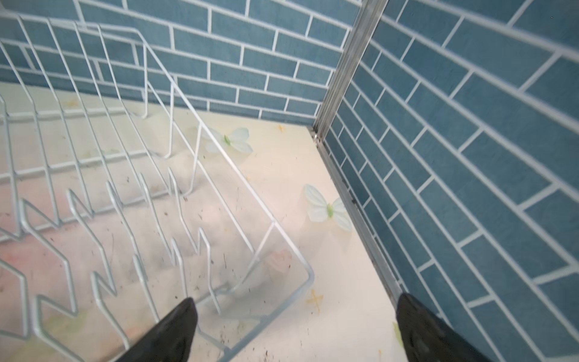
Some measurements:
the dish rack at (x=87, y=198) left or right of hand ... left
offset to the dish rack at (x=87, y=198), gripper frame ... left 257 mm; down 36 mm; forward 165 mm
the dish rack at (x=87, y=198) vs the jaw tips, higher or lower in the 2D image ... higher
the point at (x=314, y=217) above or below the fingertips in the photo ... above
